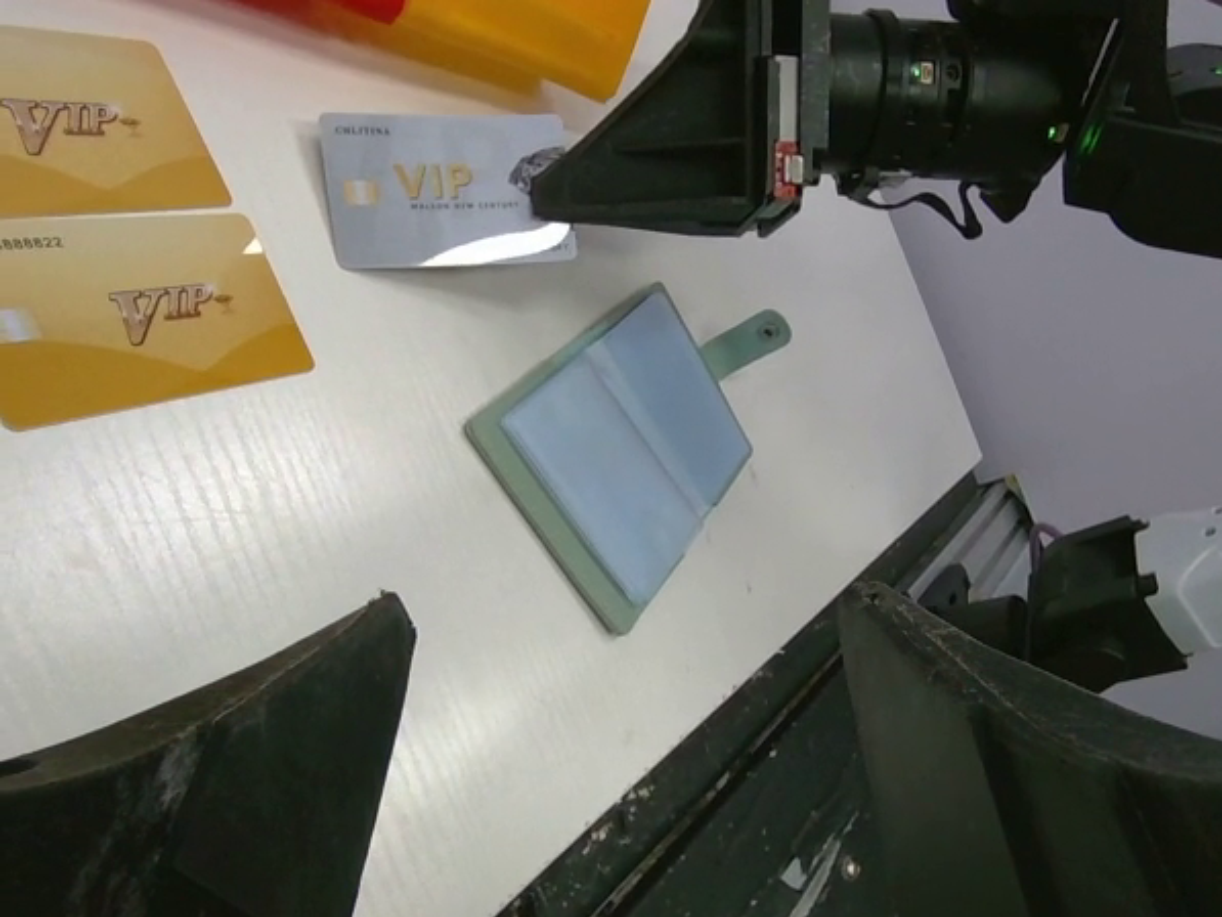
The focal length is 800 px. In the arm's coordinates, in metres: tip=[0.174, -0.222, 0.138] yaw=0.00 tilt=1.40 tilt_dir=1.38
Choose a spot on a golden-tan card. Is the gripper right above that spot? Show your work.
Golden-tan card: pixel (125, 312)
Going straight down, the gripper lands at: (312, 698)
Offset right in the image ~ -0.073 m
Offset up in the image ~ 0.093 m
Image right, in the arm's axes = (cos(yaw), sin(yaw)) = (cos(0.00), sin(0.00)) = (1.000, 0.000)
Image up, in the arm's axes = (-sin(yaw), cos(yaw)) = (0.000, 1.000)
Move = offset right * image right + offset up * image up = -0.073 * (1.000, 0.000) + 0.093 * (0.000, 1.000) = (-0.073, 0.093) m
Goal = tip + move = (0.174, -0.222) + (-0.073, 0.093) = (0.101, -0.129) m
Distance to move = sqrt((-0.073)**2 + 0.093**2) = 0.118 m
Lined up (within 0.02 m)? 0.118 >= 0.02, so no
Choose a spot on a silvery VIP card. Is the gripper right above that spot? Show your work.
Silvery VIP card: pixel (424, 189)
Going straight down, the gripper lands at: (312, 698)
Offset right in the image ~ 0.003 m
Offset up in the image ~ 0.192 m
Image right, in the arm's axes = (cos(yaw), sin(yaw)) = (cos(0.00), sin(0.00)) = (1.000, 0.000)
Image up, in the arm's axes = (-sin(yaw), cos(yaw)) = (0.000, 1.000)
Move = offset right * image right + offset up * image up = 0.003 * (1.000, 0.000) + 0.192 * (0.000, 1.000) = (0.003, 0.192) m
Goal = tip + move = (0.174, -0.222) + (0.003, 0.192) = (0.177, -0.030) m
Distance to move = sqrt(0.003**2 + 0.192**2) = 0.192 m
Lined up (within 0.02 m)? 0.192 >= 0.02, so no
